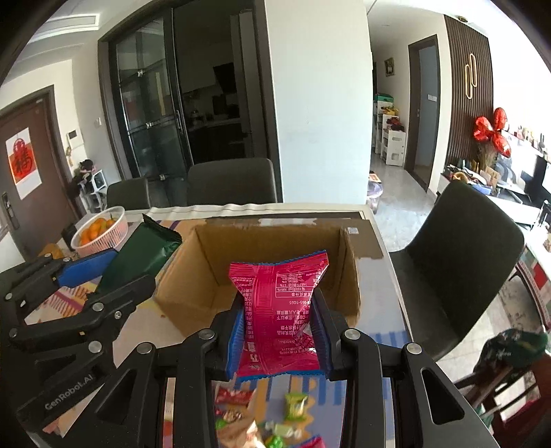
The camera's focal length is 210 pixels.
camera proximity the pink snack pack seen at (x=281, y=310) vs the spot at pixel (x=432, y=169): the pink snack pack seen at (x=281, y=310)
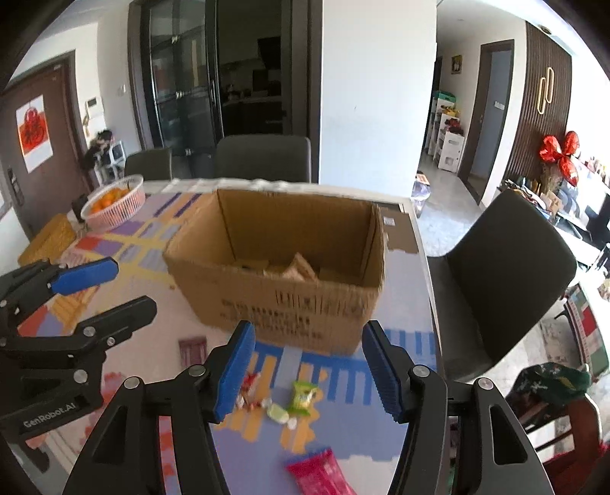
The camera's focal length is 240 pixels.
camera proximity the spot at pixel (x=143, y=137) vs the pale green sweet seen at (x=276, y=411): the pale green sweet seen at (x=276, y=411)
